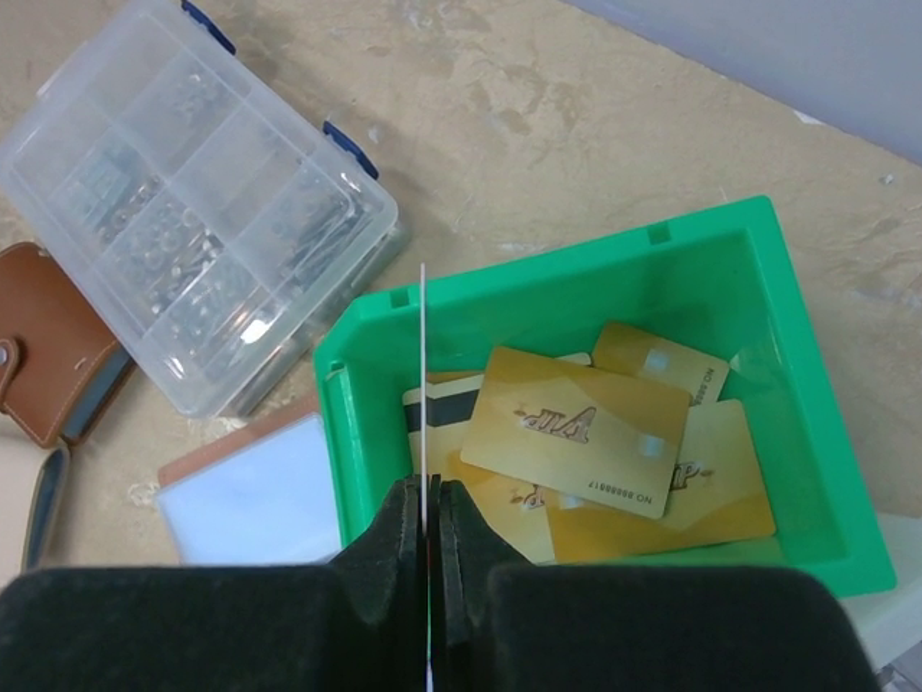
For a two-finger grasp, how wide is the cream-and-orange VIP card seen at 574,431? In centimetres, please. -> Probably around 5.3 centimetres.
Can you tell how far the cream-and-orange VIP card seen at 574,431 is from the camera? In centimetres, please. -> Close to 26.4 centimetres.
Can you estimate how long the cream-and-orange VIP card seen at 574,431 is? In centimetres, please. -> About 8.4 centimetres, I think.
